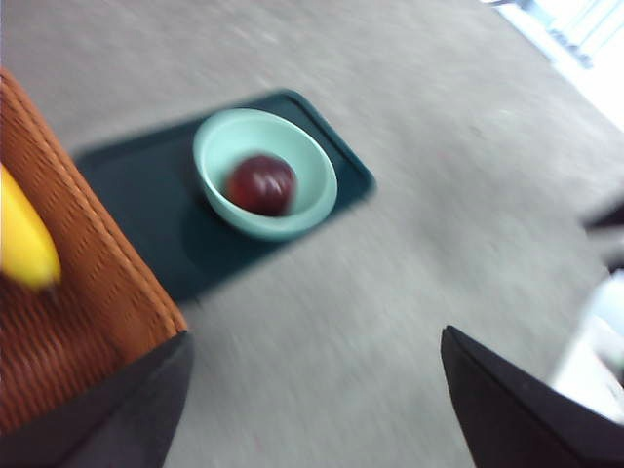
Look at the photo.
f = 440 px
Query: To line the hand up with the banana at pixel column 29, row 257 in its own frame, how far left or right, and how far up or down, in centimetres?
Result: left: 18.5 cm; down: 4.2 cm
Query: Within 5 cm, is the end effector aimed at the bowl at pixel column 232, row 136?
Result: no
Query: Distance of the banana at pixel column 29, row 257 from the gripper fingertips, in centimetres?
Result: 24.4 cm
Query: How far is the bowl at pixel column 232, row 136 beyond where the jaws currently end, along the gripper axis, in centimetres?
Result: 31.6 cm
